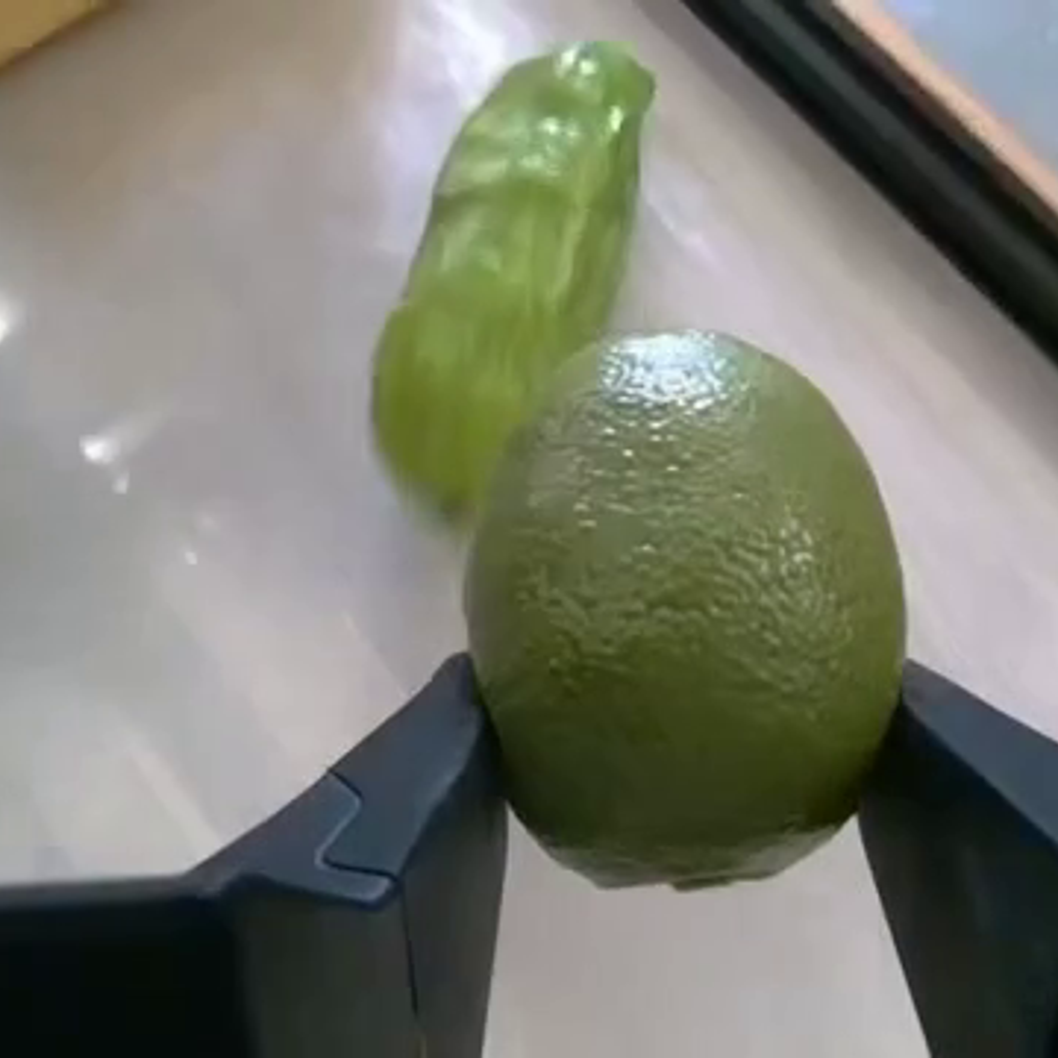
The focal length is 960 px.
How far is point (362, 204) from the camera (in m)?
0.248
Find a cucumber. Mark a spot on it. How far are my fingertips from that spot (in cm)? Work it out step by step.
Where the fingertips would meet: pixel (705, 694), depth ≈ 10.9 cm
Cucumber: pixel (515, 277), depth ≈ 19.6 cm
Ahead = object depth - fingertip depth = 19.6 - 10.9 = 8.7 cm
Right of the fingertips ≈ -3.0 cm
Down from the fingertips ≈ -7.1 cm
Straight-line distance = sqrt(ahead^2 + right^2 + down^2) = sqrt(8.7^2 + (-3.0)^2 + (-7.1)^2) = 11.6 cm
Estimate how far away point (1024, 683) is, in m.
0.218
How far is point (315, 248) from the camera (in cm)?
24.4
